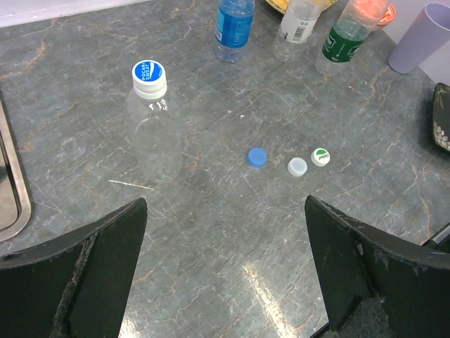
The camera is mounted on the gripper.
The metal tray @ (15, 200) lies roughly 14.8 in from the fingertips.
